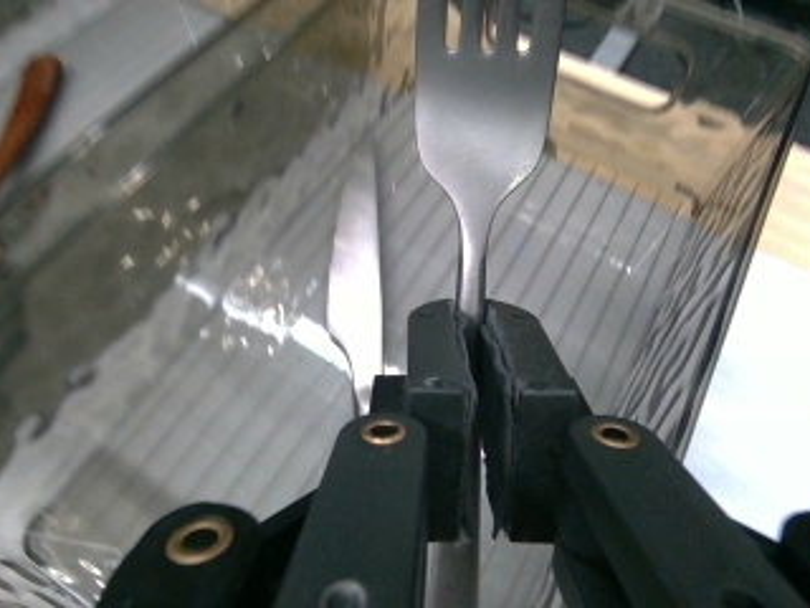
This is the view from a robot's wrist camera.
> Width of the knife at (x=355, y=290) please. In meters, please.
0.019 m
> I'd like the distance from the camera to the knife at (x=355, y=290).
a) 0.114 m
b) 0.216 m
b
